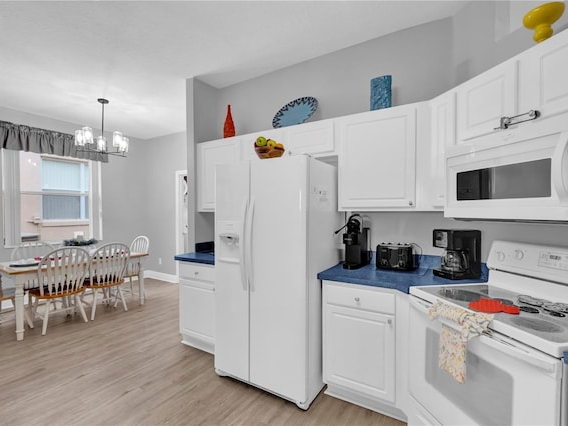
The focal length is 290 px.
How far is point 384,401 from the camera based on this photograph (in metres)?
1.86

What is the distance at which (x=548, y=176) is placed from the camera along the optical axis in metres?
1.29

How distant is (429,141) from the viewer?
2026 millimetres

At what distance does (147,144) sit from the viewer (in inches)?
231

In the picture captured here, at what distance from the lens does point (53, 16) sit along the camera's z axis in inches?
86.0

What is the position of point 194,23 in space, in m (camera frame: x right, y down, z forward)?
(-0.71, -1.50, 2.31)

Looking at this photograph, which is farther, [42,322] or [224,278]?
[42,322]

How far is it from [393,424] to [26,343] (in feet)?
11.6

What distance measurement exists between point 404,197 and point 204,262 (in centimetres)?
178

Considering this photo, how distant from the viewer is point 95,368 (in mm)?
2499

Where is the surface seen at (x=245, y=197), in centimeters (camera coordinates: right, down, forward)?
(-28, -11, 214)

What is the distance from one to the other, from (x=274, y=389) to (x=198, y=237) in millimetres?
1783

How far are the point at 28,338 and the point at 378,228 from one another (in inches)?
150

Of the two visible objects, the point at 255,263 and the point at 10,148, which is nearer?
the point at 255,263

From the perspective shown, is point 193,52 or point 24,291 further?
point 24,291

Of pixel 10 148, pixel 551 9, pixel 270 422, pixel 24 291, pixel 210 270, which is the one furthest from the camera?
pixel 10 148

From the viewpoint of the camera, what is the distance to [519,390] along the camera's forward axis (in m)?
1.10

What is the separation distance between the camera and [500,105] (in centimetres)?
156

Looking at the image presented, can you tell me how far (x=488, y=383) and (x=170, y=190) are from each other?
541cm

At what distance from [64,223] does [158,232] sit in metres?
1.50

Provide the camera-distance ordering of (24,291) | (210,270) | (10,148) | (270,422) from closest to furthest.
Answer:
1. (270,422)
2. (210,270)
3. (24,291)
4. (10,148)

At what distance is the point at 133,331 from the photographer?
330cm

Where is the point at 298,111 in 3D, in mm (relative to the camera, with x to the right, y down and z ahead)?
(140, -984, 2832)
